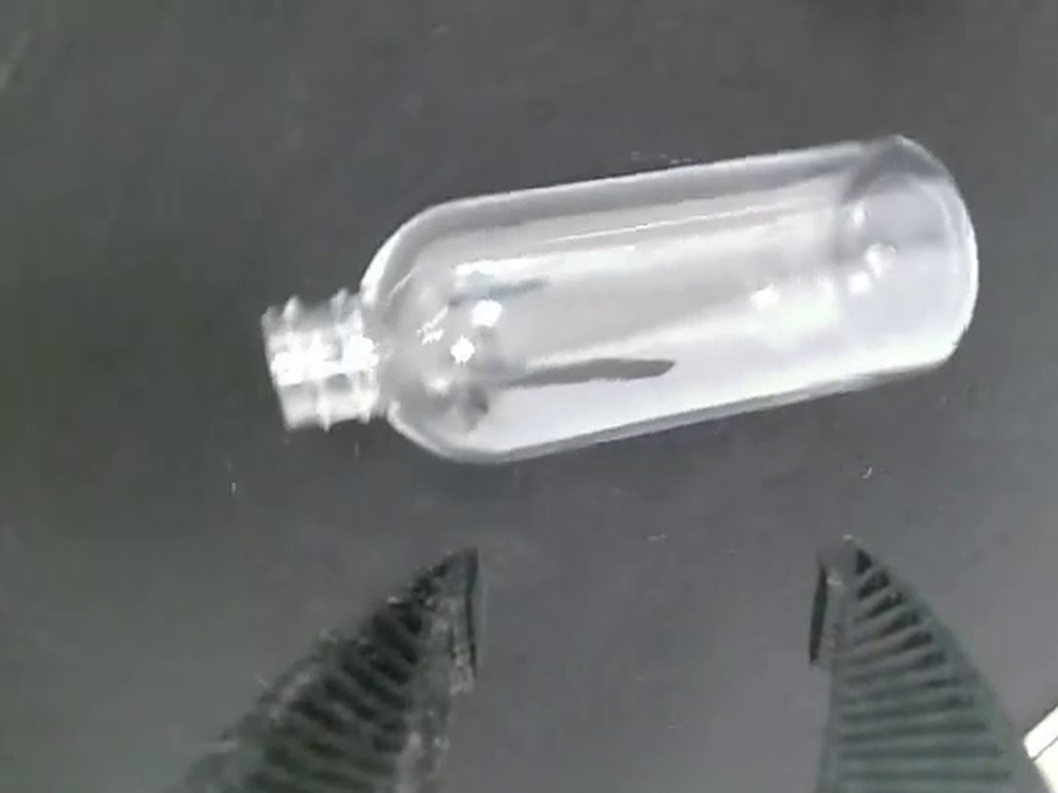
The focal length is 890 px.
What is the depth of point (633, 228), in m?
0.159
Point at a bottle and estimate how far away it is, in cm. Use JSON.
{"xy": [599, 265], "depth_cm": 15.7}
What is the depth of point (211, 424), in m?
0.151
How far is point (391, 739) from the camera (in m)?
0.097
